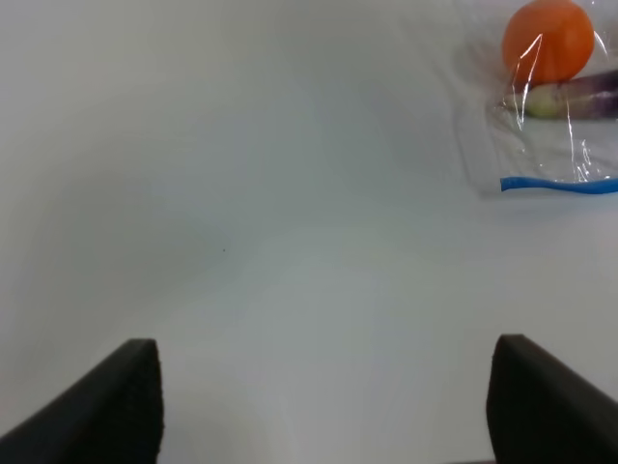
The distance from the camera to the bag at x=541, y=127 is 48 centimetres.
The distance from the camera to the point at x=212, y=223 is 43 centimetres.
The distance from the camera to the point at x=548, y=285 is 43 centimetres.
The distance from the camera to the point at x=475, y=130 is 47 centimetres.
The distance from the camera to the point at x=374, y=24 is 50 centimetres.
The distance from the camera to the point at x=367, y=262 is 43 centimetres.
